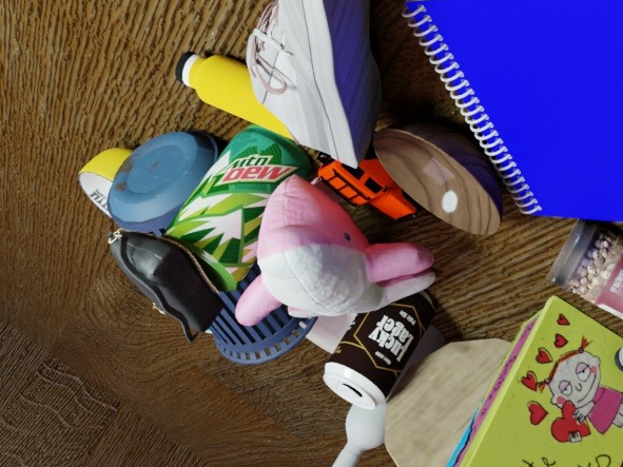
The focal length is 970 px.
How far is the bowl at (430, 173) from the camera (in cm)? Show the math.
Endpoints: (379, 130), (498, 230)
Real span ≈ 12.0 cm
Apparent span = √((498 − 379)² + (230 − 130)²) = 155 px
Depth = focal length × real span ÷ apparent span = 970 × 12.0 ÷ 155 = 75.1 cm
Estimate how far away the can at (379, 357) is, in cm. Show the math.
Endpoints: (426, 290), (350, 404)
Real span ≈ 14.3 cm
Apparent span = √((426 − 350)² + (404 − 290)²) = 137 px
Depth = focal length × real span ÷ apparent span = 970 × 14.3 ÷ 137 = 101.2 cm
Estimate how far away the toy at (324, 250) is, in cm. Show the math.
Endpoints: (256, 258), (433, 258)
Real span ≈ 16.2 cm
Apparent span = 433 − 256 = 177 px
Depth = focal length × real span ÷ apparent span = 970 × 16.2 ÷ 177 = 88.8 cm
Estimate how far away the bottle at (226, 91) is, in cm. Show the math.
Endpoints: (177, 78), (284, 125)
Real span ≈ 9.8 cm
Apparent span = √((284 − 177)² + (125 − 78)²) = 117 px
Depth = focal length × real span ÷ apparent span = 970 × 9.8 ÷ 117 = 81.2 cm
